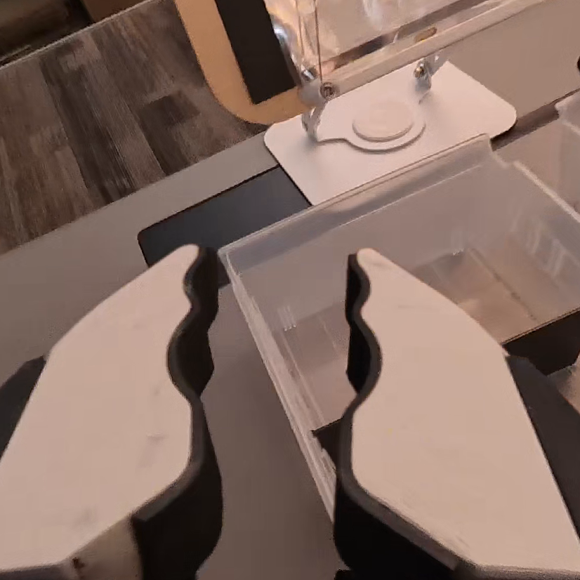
Input: Range to the point at [289, 307]?
Output: Estimated at 45.5 cm.
Input: What is the direct line distance between the white stand @ [460, 105] and the point at [29, 173]?
Output: I get 177.9 cm.
Input: Depth of the white stand @ [460, 105] from the viewer?
Output: 58.6 cm or so.
Input: What is the depth value of the point at [29, 173]?
Output: 197.5 cm or so.
Input: Is it the point at [477, 46] or the point at [59, 398] that's farther from the camera?
Output: Farther: the point at [477, 46]
